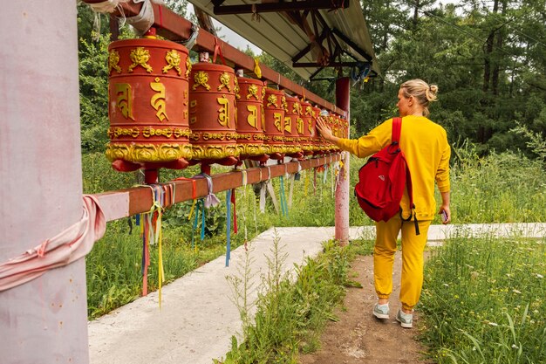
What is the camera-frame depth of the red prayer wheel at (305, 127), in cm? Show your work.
Edges: (306, 100), (306, 155)
Actual size across the view ≈ 33.7 cm
Apparent size = 155 − 100 = 55 px
Focal length ≈ 470 px
Depth = focal length × actual size / apparent size = 470 × 33.7 / 55 = 288.0 cm
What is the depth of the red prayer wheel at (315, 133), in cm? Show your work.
Edges: (316, 105), (316, 154)
Actual size across the view ≈ 33.5 cm
Apparent size = 154 − 105 = 49 px
Depth = focal length × actual size / apparent size = 470 × 33.5 / 49 = 321.3 cm
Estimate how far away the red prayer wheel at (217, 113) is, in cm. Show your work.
Edges: (210, 62), (215, 162)
Actual size across the view ≈ 34.1 cm
Apparent size = √((215 − 210)² + (162 − 62)²) = 100 px
Depth = focal length × actual size / apparent size = 470 × 34.1 / 100 = 160.3 cm
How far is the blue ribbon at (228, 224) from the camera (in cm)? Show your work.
Edges: (228, 190), (227, 266)
Actual size across the view ≈ 32.6 cm
Apparent size = √((228 − 227)² + (266 − 190)²) = 76 px
Depth = focal length × actual size / apparent size = 470 × 32.6 / 76 = 201.6 cm
